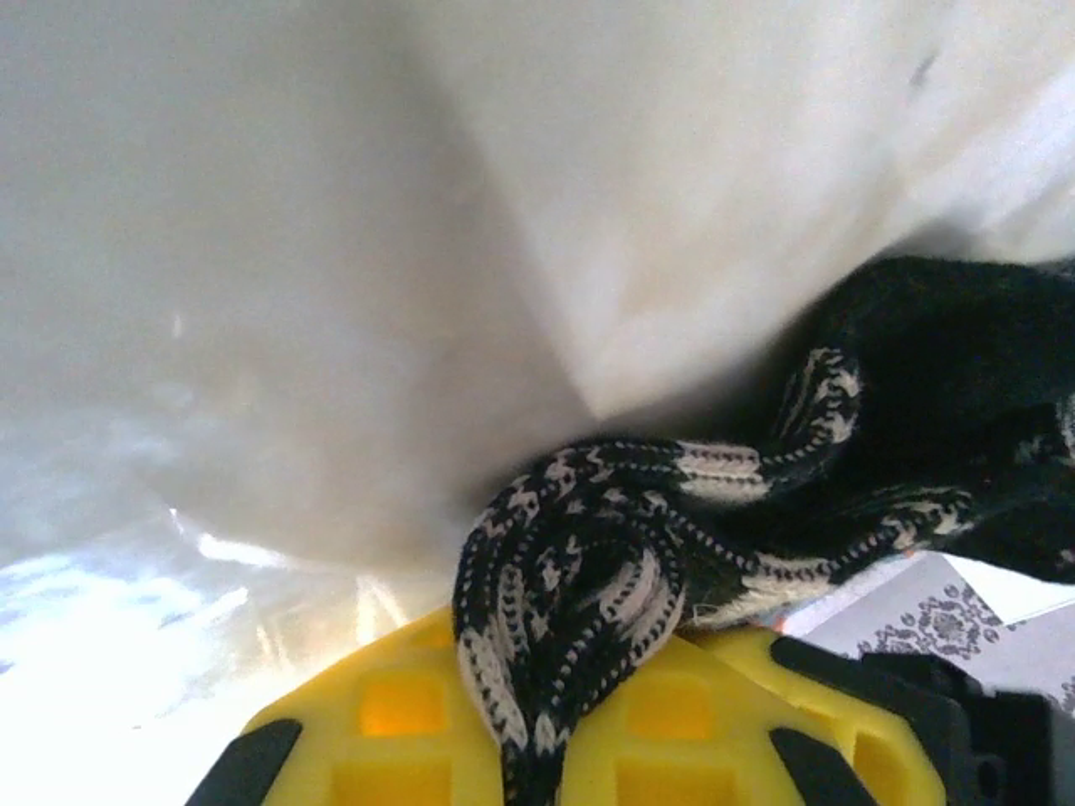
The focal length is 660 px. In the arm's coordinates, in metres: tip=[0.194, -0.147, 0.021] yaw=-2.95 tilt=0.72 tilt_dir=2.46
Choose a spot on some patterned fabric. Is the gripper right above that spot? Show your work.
Patterned fabric: at (919, 435)
Going straight down, the gripper lands at: (492, 576)
Gap right in the picture: about 0.061 m
Gap up in the picture: about 0.016 m
Picture right, in the arm's axes = (cos(yaw), sin(yaw)) = (cos(-2.95), sin(-2.95)) = (-0.982, -0.190)
Picture up, in the arm's axes = (-sin(yaw), cos(yaw)) = (0.190, -0.982)
Move = gap right * picture right + gap up * picture up = 0.061 * (-0.982, -0.190) + 0.016 * (0.190, -0.982) = (-0.057, -0.027) m
New position = tip + move = (0.194, -0.147) + (-0.057, -0.027) = (0.137, -0.174) m
Length of the move = sqrt((-0.057)^2 + (-0.027)^2) = 0.063 m
Lined up (within 0.02 m)? 0.063 >= 0.02, so no
